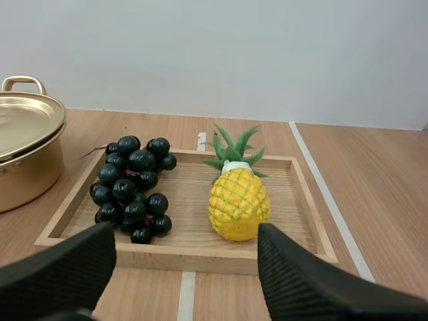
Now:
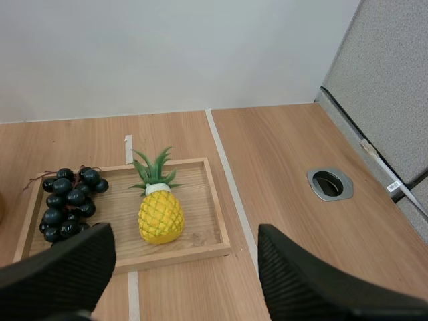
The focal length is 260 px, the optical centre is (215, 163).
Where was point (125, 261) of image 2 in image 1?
[182, 250]
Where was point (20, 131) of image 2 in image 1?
[97, 116]
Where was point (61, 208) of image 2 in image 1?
[120, 170]
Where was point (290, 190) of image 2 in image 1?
[412, 214]
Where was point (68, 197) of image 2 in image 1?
[131, 157]
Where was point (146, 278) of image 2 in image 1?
[206, 285]
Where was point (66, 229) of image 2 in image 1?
[120, 188]
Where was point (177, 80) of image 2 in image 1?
[264, 82]
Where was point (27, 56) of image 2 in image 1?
[125, 38]
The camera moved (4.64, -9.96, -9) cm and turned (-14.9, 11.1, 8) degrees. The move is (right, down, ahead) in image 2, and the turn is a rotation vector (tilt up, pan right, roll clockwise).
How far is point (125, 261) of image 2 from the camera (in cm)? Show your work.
Match in image 1: (182, 250)
Lens distortion: small
Corrected for the turn = (182, 250) rotated by (14.9, -11.1, -8) degrees = (140, 188)
Shift in y = 188 - 261 = -73 px
Pixels from centre = 188 - 163 = 25 px
Depth = (focal length * move down - pixels from centre * move ahead) / shift = (260 * (-9.96) - 25 * (-9)) / (-73) = (-2589.6 - (-225)) / (-73) = -2364.6 / (-73) = 32.4 cm
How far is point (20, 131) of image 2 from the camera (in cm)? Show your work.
Match in image 1: (97, 116)
Lens distortion: small
Corrected for the turn = (97, 116) rotated by (14.9, -11.1, -8) degrees = (3, 55)
Shift in y = 55 - 131 = -76 px
Pixels from centre = 55 - 163 = -108 px
Depth = (focal length * move down - pixels from centre * move ahead) / shift = (260 * (-9.96) - (-108) * (-9)) / (-76) = (-2589.6 - 972) / (-76) = -3561.6 / (-76) = 46.9 cm
